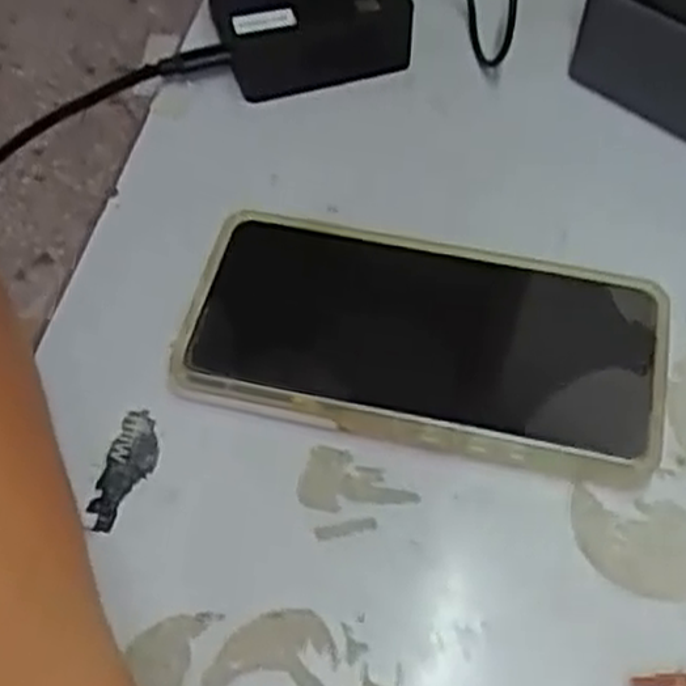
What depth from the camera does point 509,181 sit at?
1.554 ft

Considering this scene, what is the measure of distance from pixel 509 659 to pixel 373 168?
255 mm

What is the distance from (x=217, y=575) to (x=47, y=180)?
125.6 centimetres

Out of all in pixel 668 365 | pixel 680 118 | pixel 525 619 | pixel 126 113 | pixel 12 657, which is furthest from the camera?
pixel 126 113

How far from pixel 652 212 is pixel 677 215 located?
1.2 cm

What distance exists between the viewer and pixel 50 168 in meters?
1.481

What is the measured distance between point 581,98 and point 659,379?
0.162 metres

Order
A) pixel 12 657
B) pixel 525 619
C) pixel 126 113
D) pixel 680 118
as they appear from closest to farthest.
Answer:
1. pixel 12 657
2. pixel 525 619
3. pixel 680 118
4. pixel 126 113

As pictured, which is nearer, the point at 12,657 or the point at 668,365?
the point at 12,657

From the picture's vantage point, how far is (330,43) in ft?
1.438

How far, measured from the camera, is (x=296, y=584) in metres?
0.314

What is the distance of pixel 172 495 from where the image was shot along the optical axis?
334 millimetres

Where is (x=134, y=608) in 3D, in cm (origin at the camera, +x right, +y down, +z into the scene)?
(-6.4, 8.1, 30.9)

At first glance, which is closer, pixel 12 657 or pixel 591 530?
pixel 12 657

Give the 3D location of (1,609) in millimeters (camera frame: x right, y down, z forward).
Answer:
(-88, 69, 260)

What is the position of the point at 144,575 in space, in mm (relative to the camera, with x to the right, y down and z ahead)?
(-62, 73, 314)

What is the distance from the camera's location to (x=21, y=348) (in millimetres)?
320

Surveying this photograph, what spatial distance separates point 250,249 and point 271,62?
0.336 feet

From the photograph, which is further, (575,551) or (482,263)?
(482,263)

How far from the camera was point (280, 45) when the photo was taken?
43.8 centimetres

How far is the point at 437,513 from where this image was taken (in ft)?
1.084

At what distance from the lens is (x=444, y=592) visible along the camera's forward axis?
314mm

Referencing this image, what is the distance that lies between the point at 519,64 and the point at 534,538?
23.2cm
